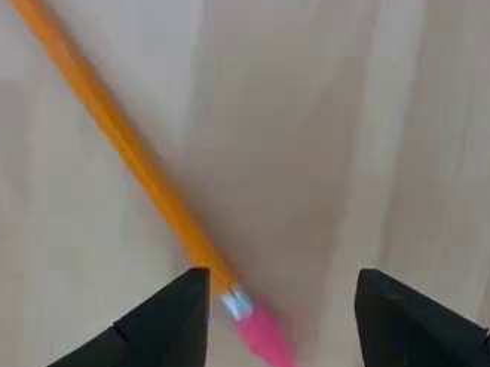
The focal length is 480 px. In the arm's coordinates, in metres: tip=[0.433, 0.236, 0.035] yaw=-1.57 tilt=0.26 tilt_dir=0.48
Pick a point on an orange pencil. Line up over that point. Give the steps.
Orange pencil: at (256, 324)
Where the gripper would land: (290, 260)
Offset right in the picture ≈ -0.010 m
Offset up in the picture ≈ -0.019 m
Picture right, in the arm's axes = (cos(yaw), sin(yaw)) = (cos(-1.57), sin(-1.57)) = (0.001, -1.000)
Picture up, in the arm's axes = (-sin(yaw), cos(yaw)) = (1.000, 0.001)
Move = offset right × picture right + offset up × picture up = -0.010 × (0.001, -1.000) + (-0.019) × (1.000, 0.001) = (-0.019, 0.010) m
New position = tip + move = (0.433, 0.236) + (-0.019, 0.010) = (0.414, 0.246) m
Distance to move = √((-0.019)² + 0.010²) = 0.021 m
Already lined up (within 0.02 m)? 0.021 ≥ 0.02, so no
